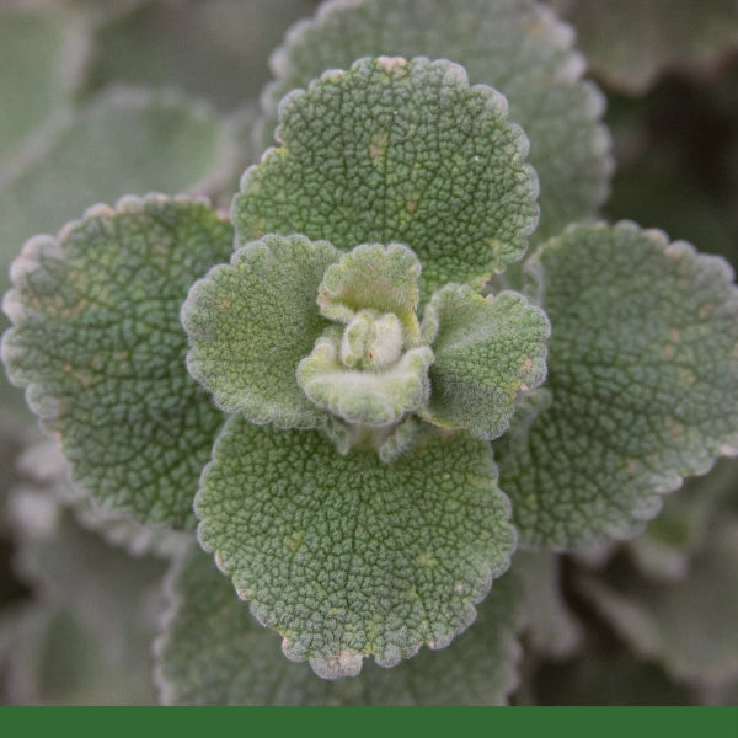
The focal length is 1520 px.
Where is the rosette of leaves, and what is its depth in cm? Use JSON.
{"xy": [369, 363], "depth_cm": 15.4}
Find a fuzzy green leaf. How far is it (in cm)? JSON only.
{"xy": [263, 675], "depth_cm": 17.9}
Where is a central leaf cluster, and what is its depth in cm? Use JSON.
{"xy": [370, 340], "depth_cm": 15.4}
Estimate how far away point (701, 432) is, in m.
0.169
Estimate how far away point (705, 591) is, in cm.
22.0
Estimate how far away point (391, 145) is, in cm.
16.1
